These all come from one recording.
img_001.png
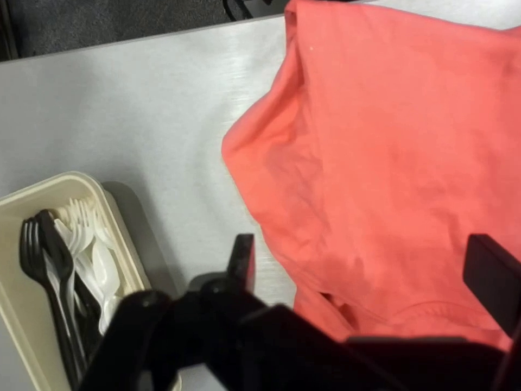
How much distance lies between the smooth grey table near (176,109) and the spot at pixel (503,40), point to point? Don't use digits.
twenty-five centimetres
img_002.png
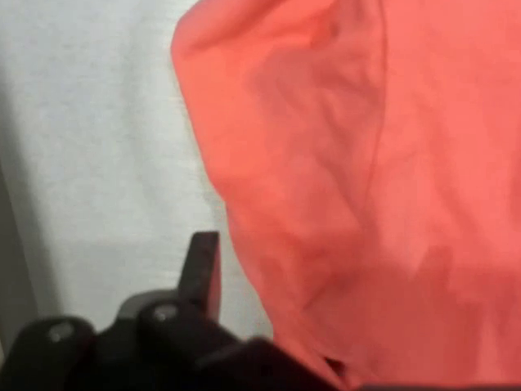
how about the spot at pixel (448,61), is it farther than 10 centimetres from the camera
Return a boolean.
true
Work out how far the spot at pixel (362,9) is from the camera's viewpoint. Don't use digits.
twenty centimetres
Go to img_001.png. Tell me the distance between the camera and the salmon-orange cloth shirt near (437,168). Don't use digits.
twenty-seven centimetres
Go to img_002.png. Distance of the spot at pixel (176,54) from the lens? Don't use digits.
twenty-four centimetres
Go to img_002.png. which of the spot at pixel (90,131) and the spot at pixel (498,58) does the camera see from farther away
the spot at pixel (90,131)
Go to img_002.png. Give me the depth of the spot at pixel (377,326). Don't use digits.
twenty-two centimetres
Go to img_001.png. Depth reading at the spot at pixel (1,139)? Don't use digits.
forty centimetres
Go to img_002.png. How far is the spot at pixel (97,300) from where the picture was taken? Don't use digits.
twenty-nine centimetres
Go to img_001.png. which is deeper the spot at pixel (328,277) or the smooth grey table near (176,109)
the smooth grey table near (176,109)
